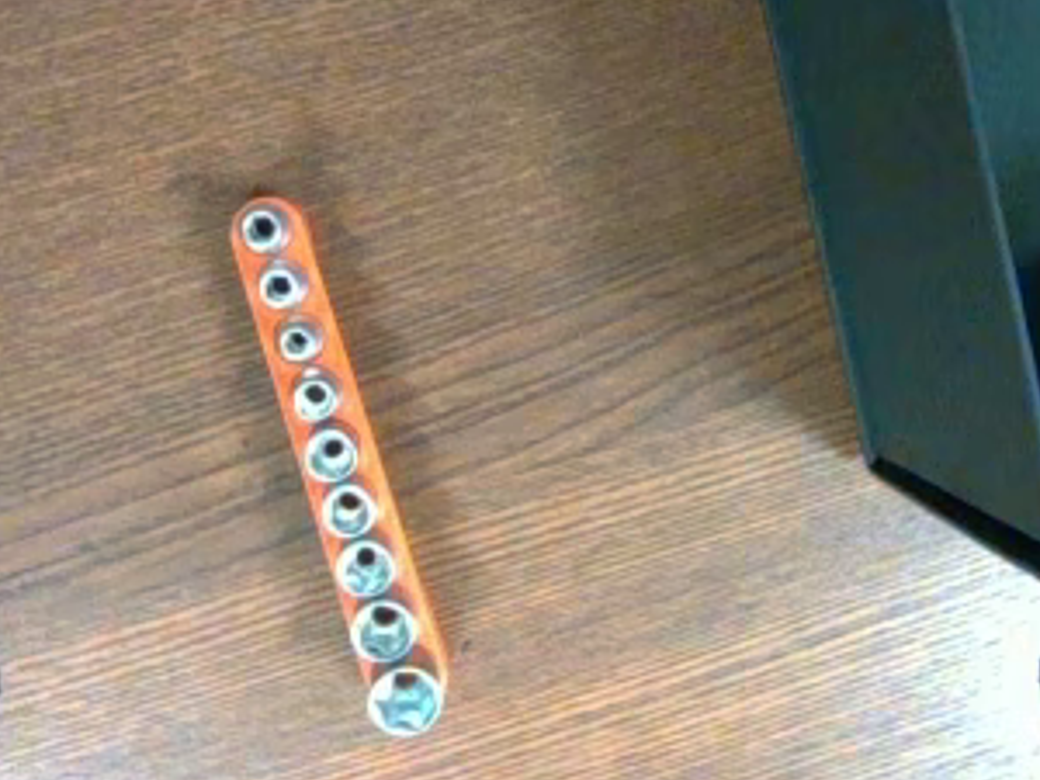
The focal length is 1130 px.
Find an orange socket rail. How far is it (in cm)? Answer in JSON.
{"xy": [396, 639], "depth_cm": 24.1}
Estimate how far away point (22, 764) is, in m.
0.26
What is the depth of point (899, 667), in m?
0.27
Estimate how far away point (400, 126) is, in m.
0.26
